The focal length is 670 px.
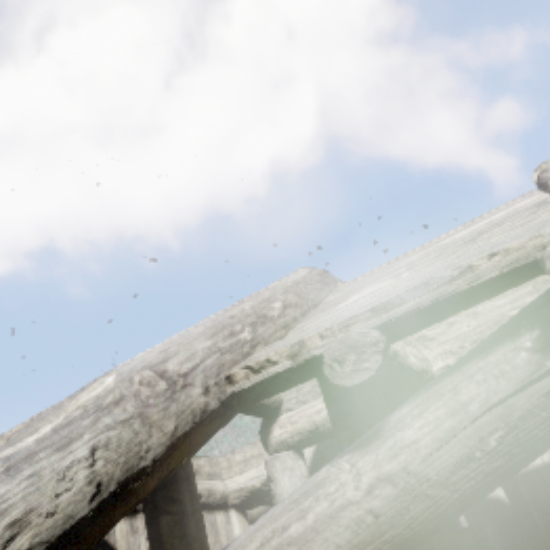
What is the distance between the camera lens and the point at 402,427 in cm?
327

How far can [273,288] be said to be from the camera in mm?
5163

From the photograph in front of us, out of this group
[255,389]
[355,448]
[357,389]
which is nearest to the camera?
[355,448]

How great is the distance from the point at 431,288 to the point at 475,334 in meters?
5.08

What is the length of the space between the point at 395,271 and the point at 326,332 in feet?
5.48

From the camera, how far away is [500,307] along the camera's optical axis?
310 inches

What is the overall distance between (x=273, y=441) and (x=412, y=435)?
19.3 ft

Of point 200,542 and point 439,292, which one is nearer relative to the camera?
point 439,292

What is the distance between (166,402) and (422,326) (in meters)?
3.38

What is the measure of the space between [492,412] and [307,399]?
591 cm

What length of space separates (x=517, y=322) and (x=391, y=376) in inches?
156

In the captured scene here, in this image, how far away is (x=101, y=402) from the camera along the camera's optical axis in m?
2.80

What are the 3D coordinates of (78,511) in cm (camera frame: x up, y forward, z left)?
(-80, 236, 65)

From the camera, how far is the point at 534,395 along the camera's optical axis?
2.97m

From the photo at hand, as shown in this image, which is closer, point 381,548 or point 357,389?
point 381,548

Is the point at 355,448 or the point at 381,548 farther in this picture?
the point at 355,448

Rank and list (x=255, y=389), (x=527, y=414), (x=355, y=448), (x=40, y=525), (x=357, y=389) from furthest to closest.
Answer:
1. (x=357, y=389)
2. (x=255, y=389)
3. (x=355, y=448)
4. (x=527, y=414)
5. (x=40, y=525)

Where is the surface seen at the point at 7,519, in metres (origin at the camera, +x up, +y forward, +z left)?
(-0.73, 2.09, 0.78)

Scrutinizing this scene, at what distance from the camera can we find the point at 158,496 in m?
6.51

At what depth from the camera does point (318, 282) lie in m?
5.83

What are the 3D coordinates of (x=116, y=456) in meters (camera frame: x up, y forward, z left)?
(-0.68, 2.60, 0.58)

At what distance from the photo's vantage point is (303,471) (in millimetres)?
8789

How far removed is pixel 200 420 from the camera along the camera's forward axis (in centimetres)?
325
